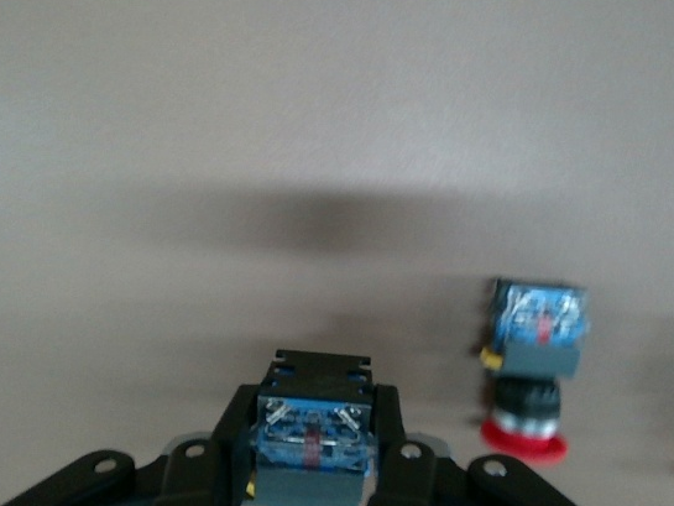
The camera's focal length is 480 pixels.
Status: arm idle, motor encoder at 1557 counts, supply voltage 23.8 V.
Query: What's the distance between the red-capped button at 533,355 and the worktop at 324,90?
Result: Measured point to point, the red-capped button at 533,355 and the worktop at 324,90 are 15.1 cm apart.
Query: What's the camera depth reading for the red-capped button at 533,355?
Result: In this image, the depth of the red-capped button at 533,355 is roughly 20.3 cm.
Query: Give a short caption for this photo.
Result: Robot gripper near a push-button switch
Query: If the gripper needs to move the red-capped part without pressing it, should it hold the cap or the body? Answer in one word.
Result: Body
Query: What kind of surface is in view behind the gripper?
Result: A plain grey surface
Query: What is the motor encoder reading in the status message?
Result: 1557 counts
